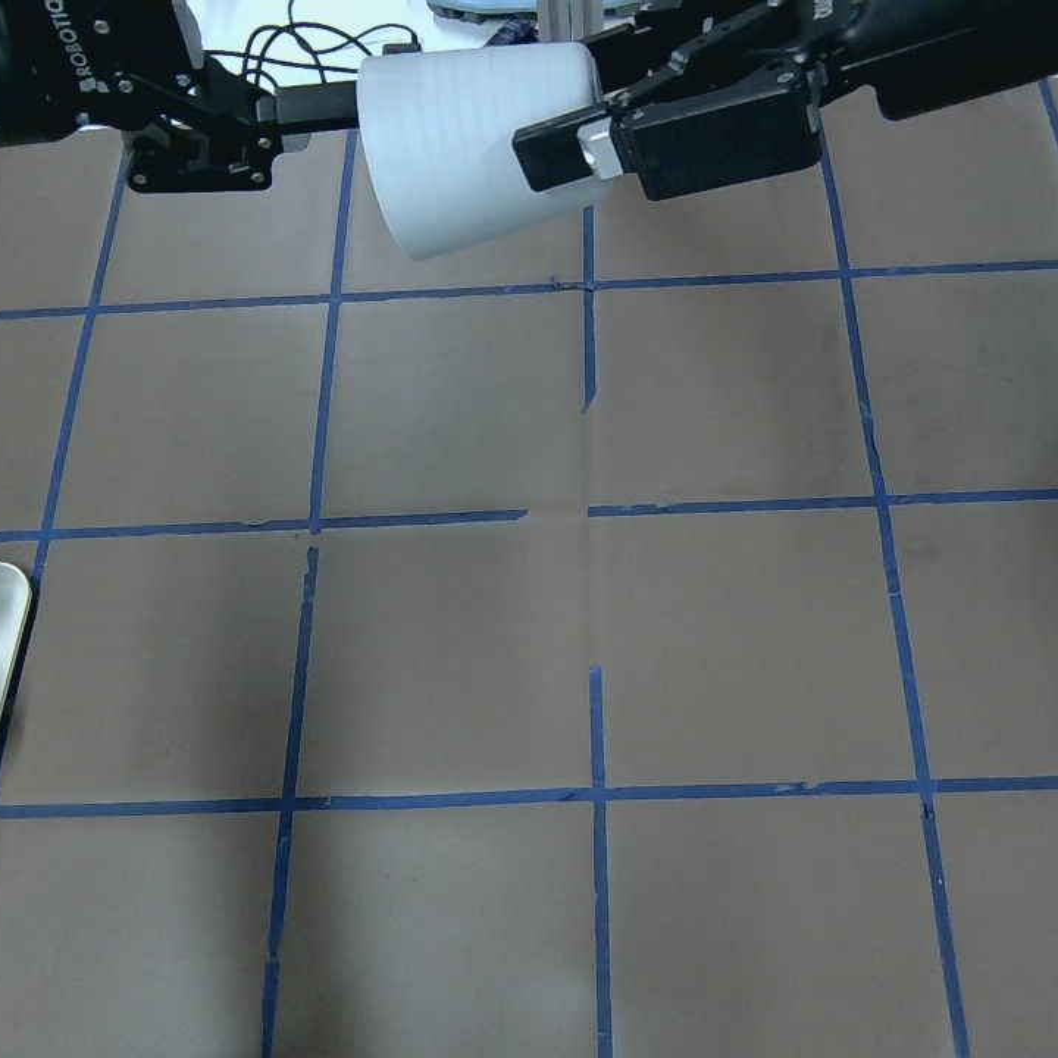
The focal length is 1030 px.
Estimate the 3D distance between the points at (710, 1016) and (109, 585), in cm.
59.3
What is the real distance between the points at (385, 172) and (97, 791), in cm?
62.6
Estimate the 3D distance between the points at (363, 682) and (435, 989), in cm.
23.8
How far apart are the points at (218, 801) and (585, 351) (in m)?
0.498
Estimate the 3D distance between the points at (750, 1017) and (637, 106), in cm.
61.9
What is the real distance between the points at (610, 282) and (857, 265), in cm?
23.5
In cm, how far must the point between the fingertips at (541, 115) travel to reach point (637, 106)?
6.6
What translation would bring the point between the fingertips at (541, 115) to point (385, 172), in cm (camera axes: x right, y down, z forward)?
-5.6, 3.0, -2.2
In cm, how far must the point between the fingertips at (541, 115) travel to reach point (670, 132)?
9.0
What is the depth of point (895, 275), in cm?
96.7
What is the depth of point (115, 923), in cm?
76.6
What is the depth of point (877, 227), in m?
0.990
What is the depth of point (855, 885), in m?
0.748
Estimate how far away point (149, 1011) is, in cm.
74.0
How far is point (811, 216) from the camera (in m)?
0.998
